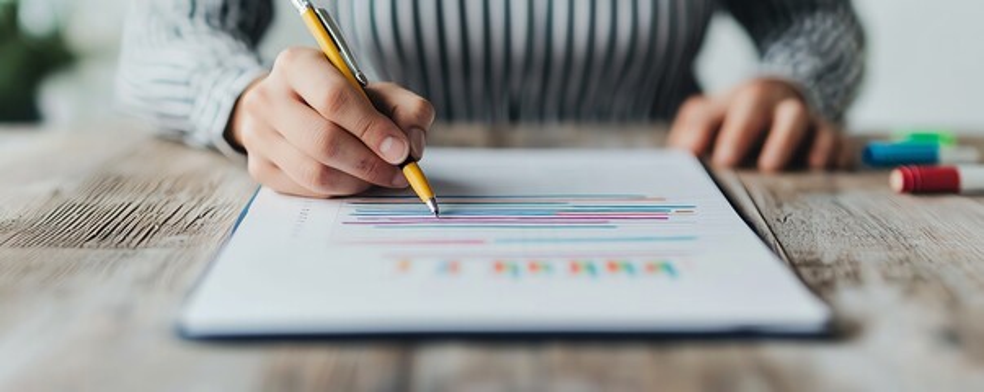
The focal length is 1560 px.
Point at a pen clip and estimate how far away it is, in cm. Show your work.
Pixel: (341, 44)
Edge pixels: (319, 8), (366, 85)
Apparent size = √((366 - 319)² + (85 - 8)²) = 90 px
Actual size ≈ 4.0 cm
Distance from the camera = focal length · actual size / apparent size = 1560 · 4.0 / 90 = 69.3 cm
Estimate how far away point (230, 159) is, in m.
0.81
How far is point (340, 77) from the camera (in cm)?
67.4
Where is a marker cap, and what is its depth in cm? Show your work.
Pixel: (924, 180)
Edge pixels: (888, 180), (958, 180)
Apparent size = 958 - 888 = 70 px
Actual size ≈ 3.3 cm
Distance from the camera = focal length · actual size / apparent size = 1560 · 3.3 / 70 = 73.5 cm
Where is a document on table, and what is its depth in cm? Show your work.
Pixel: (508, 257)
Edge pixels: (204, 276), (767, 252)
Apparent size = √((767 - 204)² + (276 - 252)²) = 564 px
Actual size ≈ 21.4 cm
Distance from the camera = focal length · actual size / apparent size = 1560 · 21.4 / 564 = 59.2 cm
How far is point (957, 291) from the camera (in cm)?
59.1
